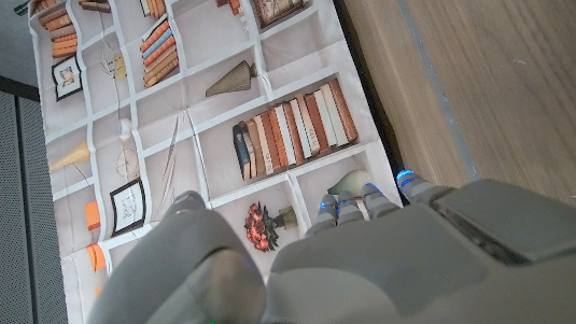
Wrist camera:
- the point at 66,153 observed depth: 25 inches
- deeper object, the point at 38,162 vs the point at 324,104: the point at 38,162
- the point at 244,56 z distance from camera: 22 inches
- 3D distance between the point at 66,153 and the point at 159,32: 15 inches
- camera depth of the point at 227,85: 22 inches
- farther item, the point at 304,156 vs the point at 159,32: the point at 159,32
